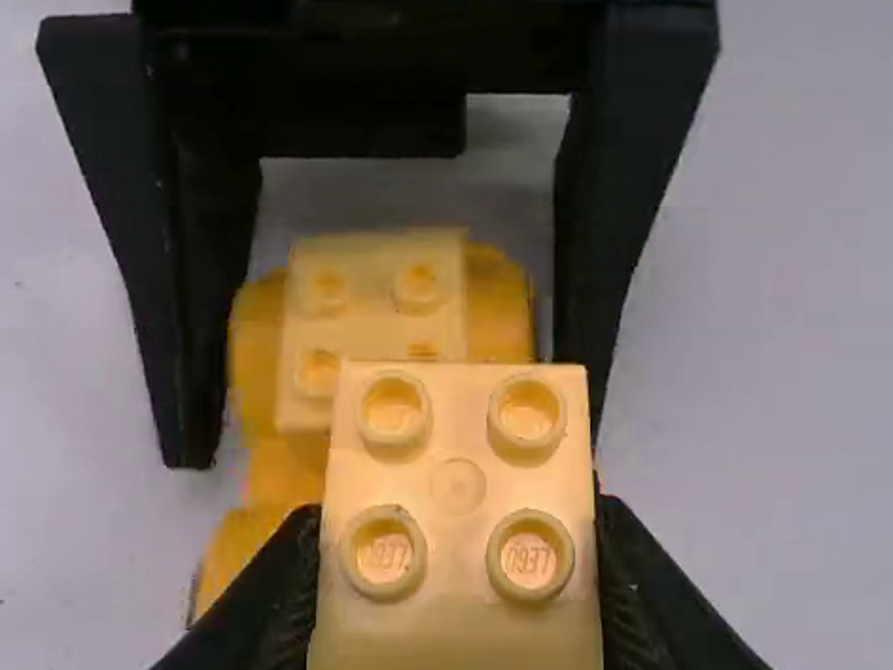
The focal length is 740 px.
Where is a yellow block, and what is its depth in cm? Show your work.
Location: (458, 653)
Edge pixels: (322, 532), (595, 532)
Span in the image = 595 - 322 = 273 px
Physical span ~ 3.1 cm
Depth = focal length * physical span / span in the image = 740 * 3.1 / 273 = 8.4 cm
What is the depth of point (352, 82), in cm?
15.4
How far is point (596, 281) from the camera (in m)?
0.124
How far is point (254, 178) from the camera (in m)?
0.170
